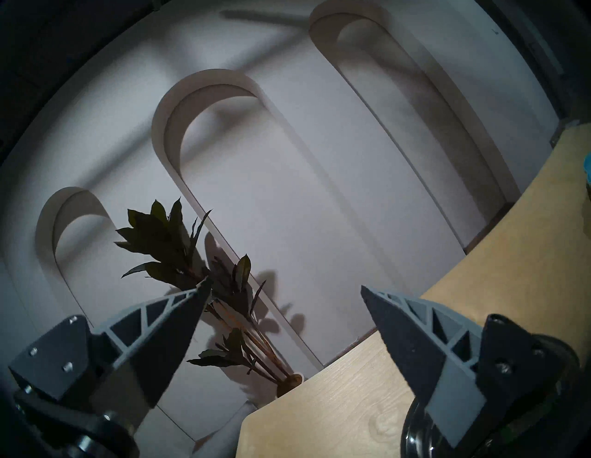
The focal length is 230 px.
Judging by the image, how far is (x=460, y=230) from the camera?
1646mm

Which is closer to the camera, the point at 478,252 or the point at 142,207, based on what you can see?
the point at 478,252

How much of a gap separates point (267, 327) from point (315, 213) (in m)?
0.821

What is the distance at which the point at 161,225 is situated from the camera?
1.062m

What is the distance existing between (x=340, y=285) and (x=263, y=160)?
1.036 m

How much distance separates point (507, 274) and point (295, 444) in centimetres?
43.2

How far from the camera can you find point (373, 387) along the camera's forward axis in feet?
1.027

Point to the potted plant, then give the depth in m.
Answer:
[233, 296], 1.271 m

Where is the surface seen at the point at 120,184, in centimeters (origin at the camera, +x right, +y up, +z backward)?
(-109.4, 27.9, -131.4)

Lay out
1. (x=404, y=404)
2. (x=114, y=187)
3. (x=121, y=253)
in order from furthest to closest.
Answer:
(x=121, y=253) → (x=114, y=187) → (x=404, y=404)

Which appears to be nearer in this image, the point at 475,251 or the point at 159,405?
the point at 475,251

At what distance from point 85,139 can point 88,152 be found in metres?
0.108

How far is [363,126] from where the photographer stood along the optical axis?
1.409 m

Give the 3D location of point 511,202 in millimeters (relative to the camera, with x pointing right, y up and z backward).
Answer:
(1889, 217, -1605)

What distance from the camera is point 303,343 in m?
1.542

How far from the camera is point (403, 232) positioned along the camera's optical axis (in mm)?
1422

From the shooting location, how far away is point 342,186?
4.597 feet

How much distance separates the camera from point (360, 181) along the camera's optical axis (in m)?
1.407
